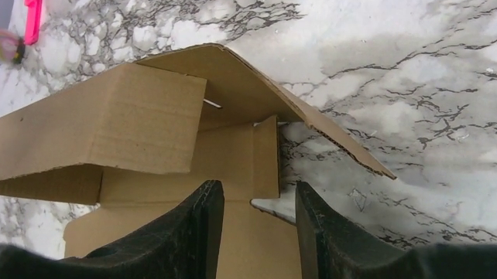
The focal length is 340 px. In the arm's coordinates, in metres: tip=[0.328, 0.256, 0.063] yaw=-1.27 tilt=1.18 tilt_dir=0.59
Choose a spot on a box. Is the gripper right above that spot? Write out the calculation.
Box: pixel (164, 125)
Where the gripper would land: (310, 195)
Gap right in the image ≈ -0.023 m
Gap up in the image ≈ 0.025 m
Image right, in the arm's axes = (cos(yaw), sin(yaw)) = (cos(-1.27), sin(-1.27)) = (0.296, -0.955)
Image up, in the arm's axes = (-sin(yaw), cos(yaw)) = (0.955, 0.296)
Move = gap right * image right + gap up * image up = -0.023 * (0.296, -0.955) + 0.025 * (0.955, 0.296) = (0.017, 0.029) m
Target = tip + move = (0.328, 0.256) + (0.017, 0.029) = (0.345, 0.285) m
Length of the move = sqrt(0.017^2 + 0.029^2) = 0.034 m
Lined up (within 0.02 m)? 0.034 >= 0.02, so no
